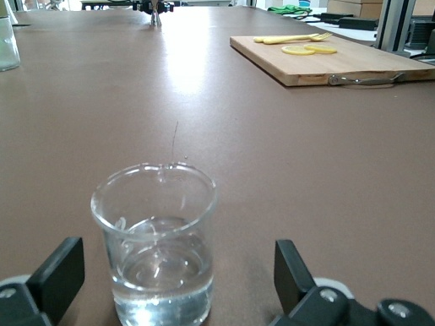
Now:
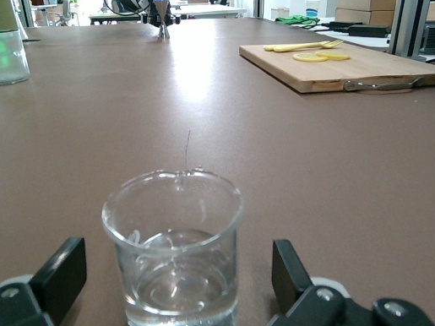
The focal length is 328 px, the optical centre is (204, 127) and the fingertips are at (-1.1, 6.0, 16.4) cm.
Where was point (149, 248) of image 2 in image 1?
[133, 234]
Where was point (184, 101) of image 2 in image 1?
[173, 92]
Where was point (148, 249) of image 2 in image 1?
[132, 234]
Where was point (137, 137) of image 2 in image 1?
[126, 127]
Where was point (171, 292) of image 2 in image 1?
[154, 272]
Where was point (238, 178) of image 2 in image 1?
[221, 169]
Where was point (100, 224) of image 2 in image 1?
[90, 212]
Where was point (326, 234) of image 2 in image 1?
[299, 222]
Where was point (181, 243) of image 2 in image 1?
[163, 229]
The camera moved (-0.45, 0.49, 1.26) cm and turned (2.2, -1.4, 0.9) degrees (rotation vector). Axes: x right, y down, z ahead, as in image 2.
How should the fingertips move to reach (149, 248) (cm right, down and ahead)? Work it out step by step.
In image 1: (133, 234)
Lens distortion: small
With the camera's turn undone = (133, 234) rotated by (-2.2, 1.4, -0.9) degrees = (142, 249)
Shift in x = 142 - 149 = -7 px, too small to triangulate
Estimated depth ≈ 16.5 cm
Right of the camera = (x - centre x) · depth / focal length = (149 - 204) · 16.5 / 328 = -2.8 cm
Down from the camera = (y - centre y) · depth / focal length = (248 - 127) · 16.5 / 328 = 6.1 cm
From the fingertips = (right, down, depth) - fingertips = (-2.8, 6.1, 16.5) - (-1.1, 6.0, 16.4) = (-1.7, 0.1, 0.1) cm
Is that point where the fingertips would close? yes
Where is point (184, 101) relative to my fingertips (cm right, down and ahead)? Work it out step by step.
In image 1: (173, 92)
Lens distortion: small
With the camera's turn undone = (173, 92) rotated by (-2.2, 1.4, -0.9) degrees = (181, 105)
Shift in y = 105 - 101 = 4 px, too small to triangulate
Estimated depth ≈ 41.5 cm
Right of the camera = (x - centre x) · depth / focal length = (184 - 204) · 41.5 / 328 = -2.5 cm
Down from the camera = (y - centre y) · depth / focal length = (101 - 127) · 41.5 / 328 = -3.3 cm
From the fingertips = (right, down, depth) - fingertips = (-2.5, -3.3, 41.5) - (-1.1, 6.0, 16.4) = (-1.4, -9.3, 25.1) cm
Is that point where the fingertips would close? no
